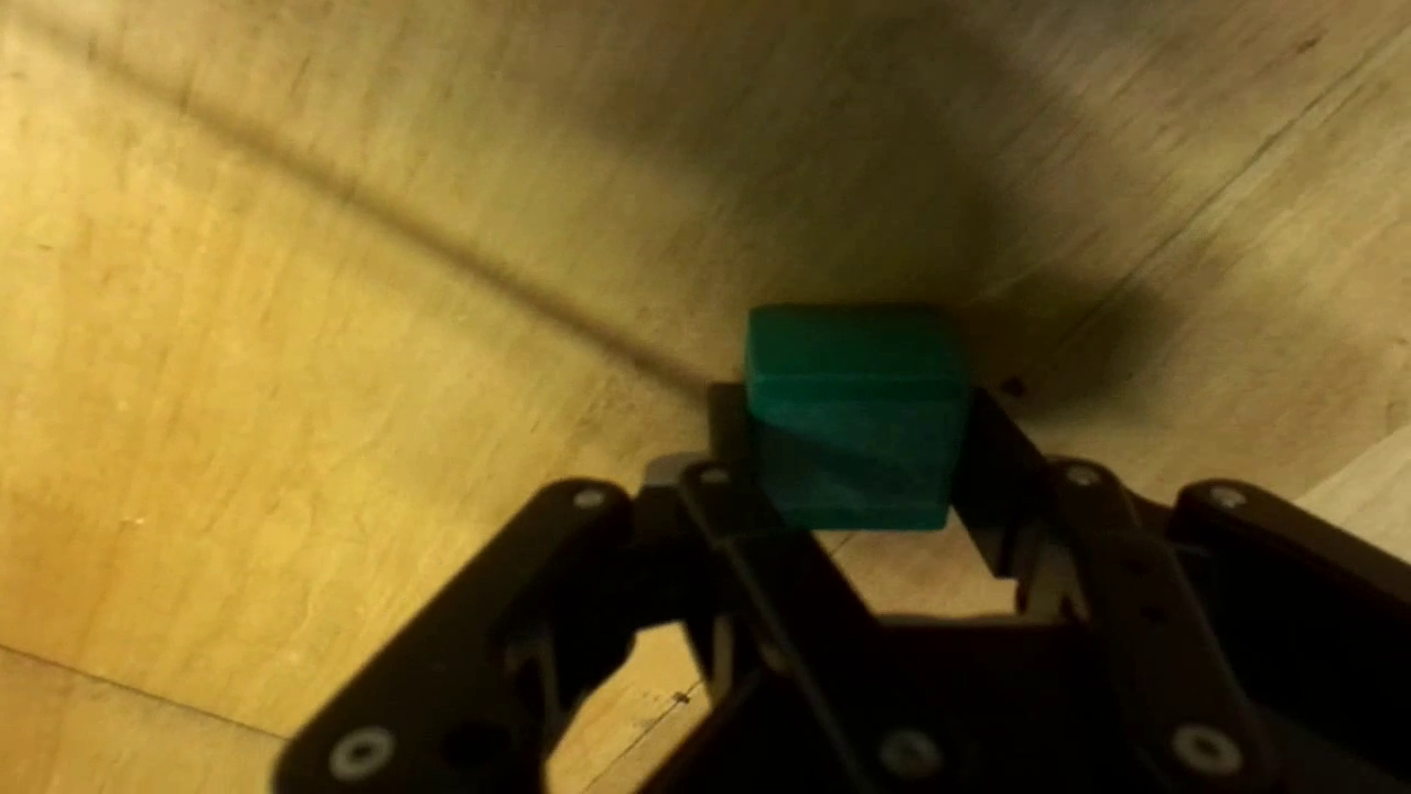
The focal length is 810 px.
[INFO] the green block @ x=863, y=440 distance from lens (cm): 14.9
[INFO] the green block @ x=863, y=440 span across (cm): 3.9
